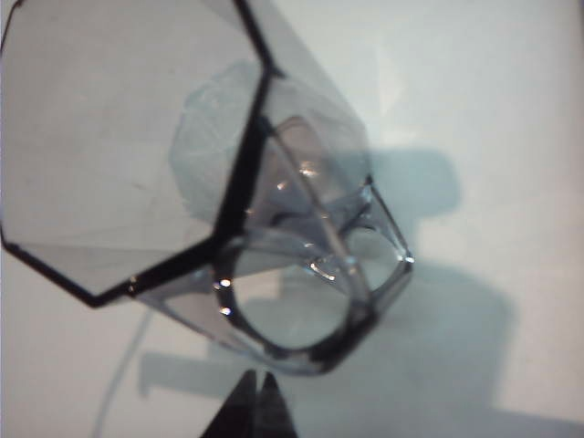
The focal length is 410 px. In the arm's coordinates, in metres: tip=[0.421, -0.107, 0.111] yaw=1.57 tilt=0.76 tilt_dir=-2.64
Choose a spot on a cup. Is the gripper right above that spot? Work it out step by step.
Cup: at (183, 137)
Where the gripper would land: (358, 340)
Error right in the image ≈ -0.091 m
Error up in the image ≈ 0.095 m
Image right, in the arm's axes = (cos(yaw), sin(yaw)) = (cos(1.57), sin(1.57)) = (0.001, 1.000)
Image up, in the arm's axes = (-sin(yaw), cos(yaw)) = (-1.000, 0.001)
Move = error right · image right + error up · image up = -0.091 · (0.001, 1.000) + 0.095 · (-1.000, 0.001) = (-0.095, -0.091) m
Goal = tip + move = (0.421, -0.107) + (-0.095, -0.091) = (0.326, -0.198) m
Distance to move = √((-0.095)² + (-0.091)²) = 0.132 m
Lined up (within 0.02 m)? 0.132 ≥ 0.02, so no
